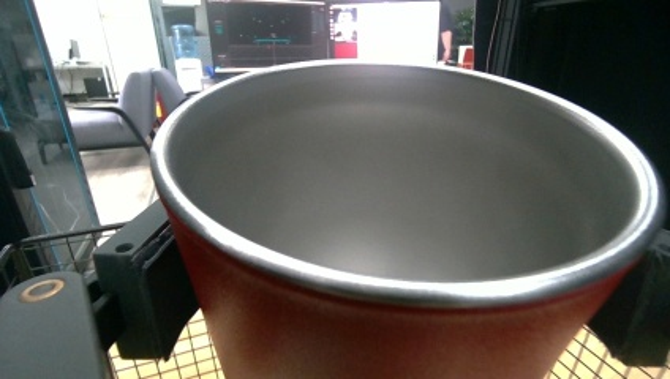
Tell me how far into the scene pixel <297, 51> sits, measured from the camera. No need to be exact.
1.7 m
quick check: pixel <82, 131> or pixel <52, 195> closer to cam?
pixel <52, 195>
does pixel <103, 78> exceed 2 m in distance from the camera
yes
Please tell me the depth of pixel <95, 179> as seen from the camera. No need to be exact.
2.6 m
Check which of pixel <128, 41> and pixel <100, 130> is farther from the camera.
pixel <128, 41>
